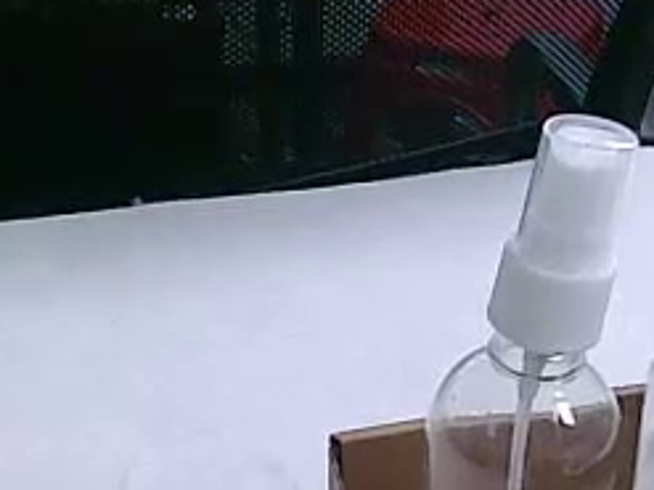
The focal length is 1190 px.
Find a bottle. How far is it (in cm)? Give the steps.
Position in the image: (522, 422)
Edges: (430, 413), (615, 431)
Size in pixels = sqrt((615 - 430)**2 + (431 - 413)**2) = 186 px
Physical size ~ 4.1 cm
Depth = focal length * physical size / size in pixels = 1190 * 4.1 / 186 = 26.2 cm
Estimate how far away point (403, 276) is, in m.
0.47
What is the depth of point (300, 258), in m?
0.48
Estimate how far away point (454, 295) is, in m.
0.46
